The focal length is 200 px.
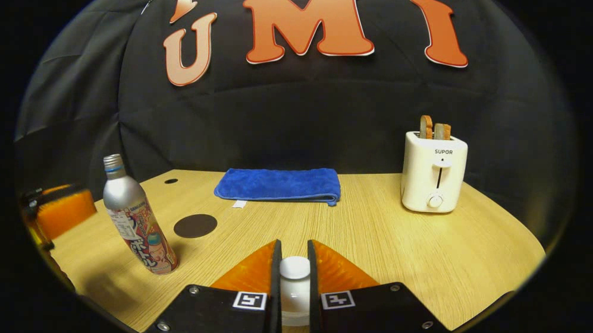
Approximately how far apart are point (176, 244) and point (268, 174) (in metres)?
0.356

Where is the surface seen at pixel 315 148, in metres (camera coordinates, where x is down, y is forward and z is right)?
(-0.061, 0.572, 0.058)

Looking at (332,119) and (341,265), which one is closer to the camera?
(341,265)

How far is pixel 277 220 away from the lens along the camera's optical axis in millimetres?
374

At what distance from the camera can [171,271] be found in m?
0.200

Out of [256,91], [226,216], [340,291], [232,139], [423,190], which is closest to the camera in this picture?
[340,291]

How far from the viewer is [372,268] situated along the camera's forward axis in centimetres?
21.9

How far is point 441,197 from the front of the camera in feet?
0.944

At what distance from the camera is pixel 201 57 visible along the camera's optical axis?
507 millimetres

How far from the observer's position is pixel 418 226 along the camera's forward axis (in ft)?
0.952

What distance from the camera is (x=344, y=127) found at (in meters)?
0.521

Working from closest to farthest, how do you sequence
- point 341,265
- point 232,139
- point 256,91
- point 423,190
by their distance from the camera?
point 341,265
point 423,190
point 256,91
point 232,139

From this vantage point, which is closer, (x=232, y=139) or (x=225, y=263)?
(x=225, y=263)

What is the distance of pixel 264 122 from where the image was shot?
570mm

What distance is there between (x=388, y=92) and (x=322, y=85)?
0.187 m

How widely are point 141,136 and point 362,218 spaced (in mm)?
1055

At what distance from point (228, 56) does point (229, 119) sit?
0.247 metres

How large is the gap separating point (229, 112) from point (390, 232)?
1.946 feet

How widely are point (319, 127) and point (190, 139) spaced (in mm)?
511

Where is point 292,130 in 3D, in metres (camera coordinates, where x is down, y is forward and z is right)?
(-0.124, 0.563, -0.012)

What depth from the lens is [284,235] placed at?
324mm

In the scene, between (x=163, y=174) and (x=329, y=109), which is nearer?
(x=329, y=109)

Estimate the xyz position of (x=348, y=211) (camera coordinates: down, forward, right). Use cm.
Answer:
(11.0, 39.0, 11.4)
